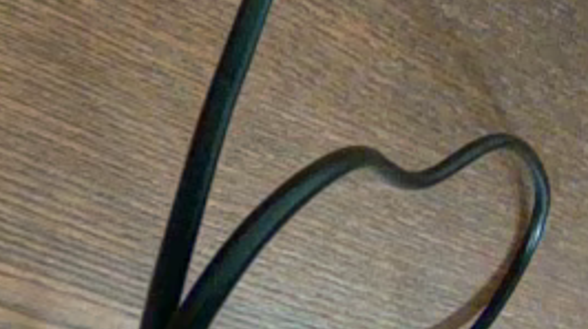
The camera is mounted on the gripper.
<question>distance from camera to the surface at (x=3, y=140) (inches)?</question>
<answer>6.1 in</answer>
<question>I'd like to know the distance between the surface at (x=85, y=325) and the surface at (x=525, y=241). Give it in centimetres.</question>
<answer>11.8 cm</answer>
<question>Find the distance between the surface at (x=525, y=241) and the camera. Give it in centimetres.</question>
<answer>20.7 cm</answer>
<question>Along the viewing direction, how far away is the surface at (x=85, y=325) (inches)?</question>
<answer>6.7 in</answer>
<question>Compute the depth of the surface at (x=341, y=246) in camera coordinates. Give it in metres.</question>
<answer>0.189 m</answer>
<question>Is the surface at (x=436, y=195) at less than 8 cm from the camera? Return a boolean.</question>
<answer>False</answer>
